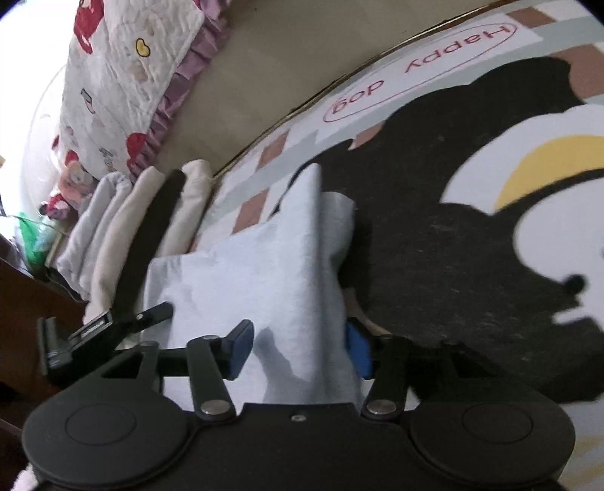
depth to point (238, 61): 35.8 centimetres
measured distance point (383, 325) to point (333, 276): 3.8 centimetres
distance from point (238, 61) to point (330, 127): 21.9 centimetres
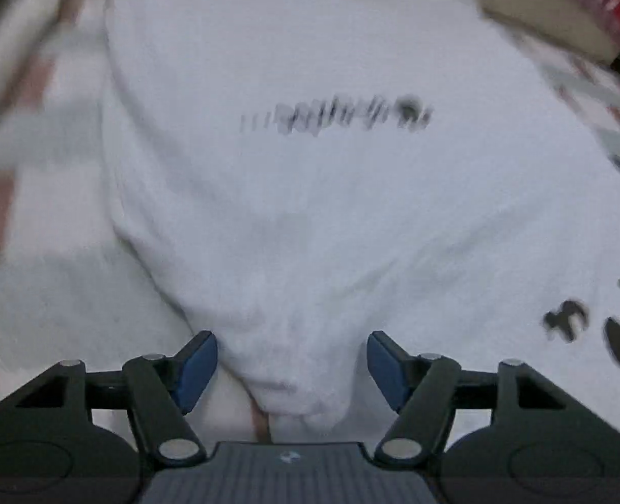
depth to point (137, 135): 21.1 centimetres
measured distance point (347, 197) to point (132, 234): 11.9 centimetres
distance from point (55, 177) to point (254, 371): 16.1 centimetres
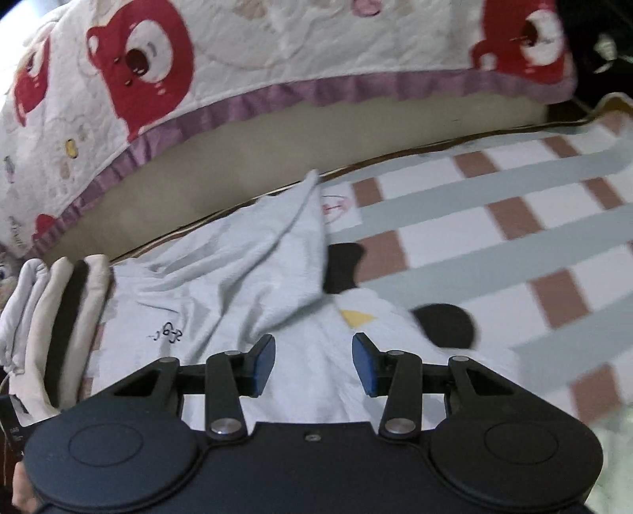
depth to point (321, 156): 49.1 centimetres
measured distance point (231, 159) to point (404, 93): 31.4 centimetres
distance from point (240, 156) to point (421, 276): 36.1 centimetres
